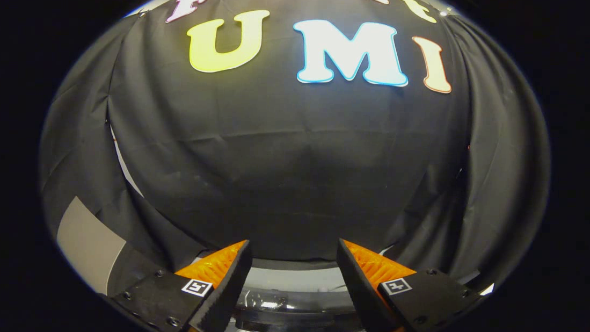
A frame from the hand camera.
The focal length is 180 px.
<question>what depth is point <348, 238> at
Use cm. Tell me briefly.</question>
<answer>In camera coordinates, point <348, 238> has a depth of 78.7 centimeters.</answer>
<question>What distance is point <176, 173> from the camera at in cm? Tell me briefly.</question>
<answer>In this image, the depth of point <176, 173> is roughly 65.8 centimeters.</answer>
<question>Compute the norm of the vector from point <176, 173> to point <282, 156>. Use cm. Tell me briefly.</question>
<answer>The vector from point <176, 173> to point <282, 156> has a length of 49.1 centimeters.</answer>
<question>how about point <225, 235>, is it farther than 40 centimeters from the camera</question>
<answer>Yep.</answer>
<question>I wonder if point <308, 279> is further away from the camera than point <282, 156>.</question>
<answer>Yep.</answer>
